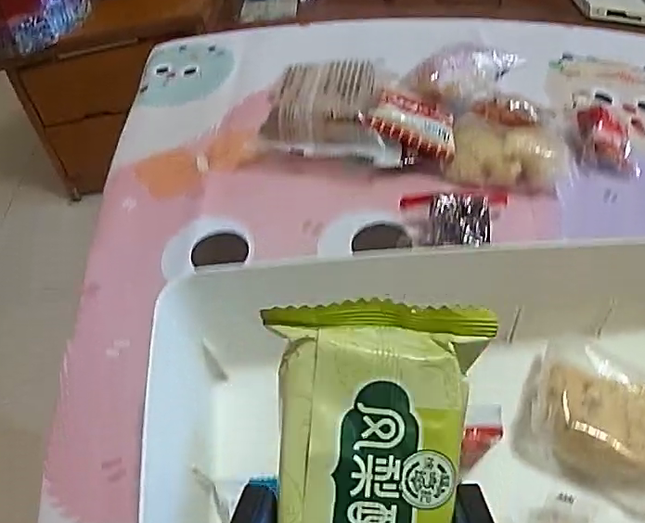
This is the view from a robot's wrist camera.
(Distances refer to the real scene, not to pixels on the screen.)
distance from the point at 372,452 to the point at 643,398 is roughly 9.2 inches
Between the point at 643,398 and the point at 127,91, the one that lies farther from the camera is the point at 127,91.
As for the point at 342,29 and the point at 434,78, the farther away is the point at 342,29.
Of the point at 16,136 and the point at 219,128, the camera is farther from the point at 16,136.
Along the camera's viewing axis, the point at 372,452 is 4.2 inches out.
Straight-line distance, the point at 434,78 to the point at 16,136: 66.3 inches.
